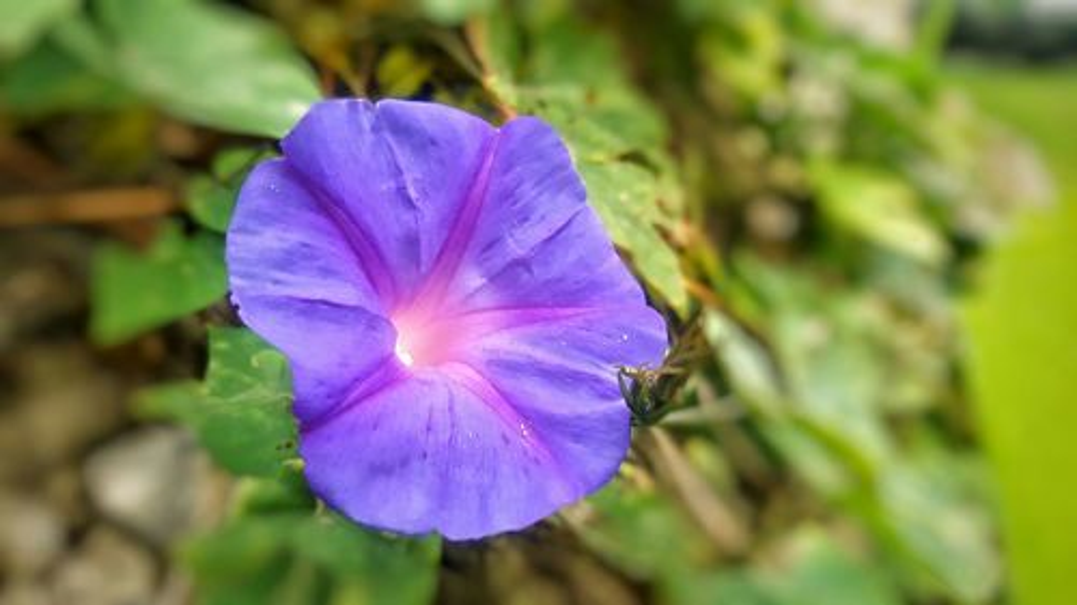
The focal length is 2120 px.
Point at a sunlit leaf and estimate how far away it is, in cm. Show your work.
Pixel: (235, 403)
Edges: (207, 369), (287, 459)
Size in the image = sqrt((287 - 207)**2 + (459 - 369)**2) = 120 px
True size ~ 2.1 cm
Depth = focal length * true size / size in the image = 2120 * 2.1 / 120 = 37.1 cm
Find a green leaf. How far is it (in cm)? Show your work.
Pixel: (593, 132)
Edges: (502, 11), (688, 302)
Size in the image = sqrt((688 - 502)**2 + (302 - 11)**2) = 345 px
True size ~ 6.9 cm
Depth = focal length * true size / size in the image = 2120 * 6.9 / 345 = 42.4 cm
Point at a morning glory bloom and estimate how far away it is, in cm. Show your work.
Pixel: (440, 315)
Edges: (315, 108), (556, 509)
Size in the image = sqrt((556 - 315)**2 + (509 - 108)**2) = 468 px
True size ~ 7.6 cm
Depth = focal length * true size / size in the image = 2120 * 7.6 / 468 = 34.4 cm
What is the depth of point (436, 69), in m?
0.416
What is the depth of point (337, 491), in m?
0.329
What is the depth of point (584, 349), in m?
0.350
